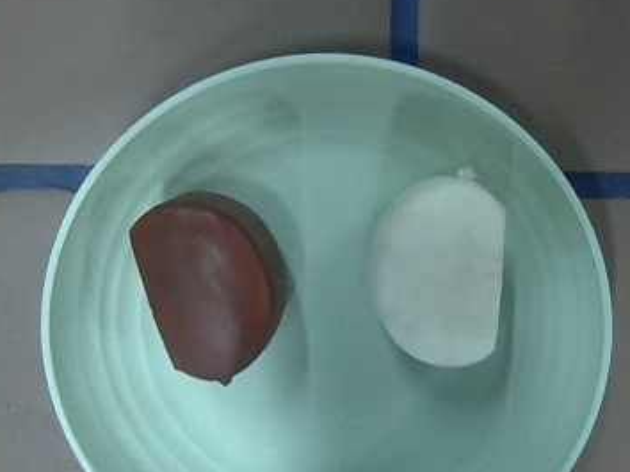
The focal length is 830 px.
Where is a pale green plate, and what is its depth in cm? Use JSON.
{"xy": [353, 469], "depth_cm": 32.7}
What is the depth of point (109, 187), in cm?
27.5
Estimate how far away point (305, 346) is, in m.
0.313
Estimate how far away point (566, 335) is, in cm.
30.7
